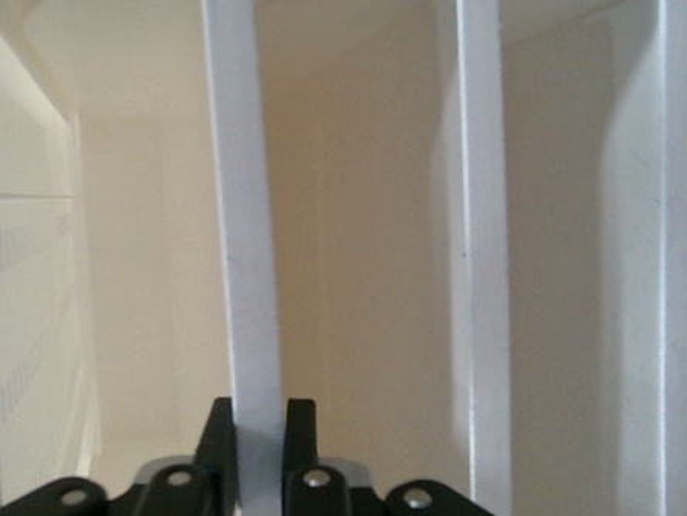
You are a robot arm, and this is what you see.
From the viewpoint of this photo, the drawer at (249, 254) is 5.2 inches away.
From the viewpoint of this photo, point (524, 292) is 9.7 inches away.
From the viewpoint of this photo, point (382, 328) is 8.9 inches away.
From the viewpoint of this photo, point (476, 462) is 6.7 inches away.
From the viewpoint of this photo, point (632, 312) is 8.0 inches away.
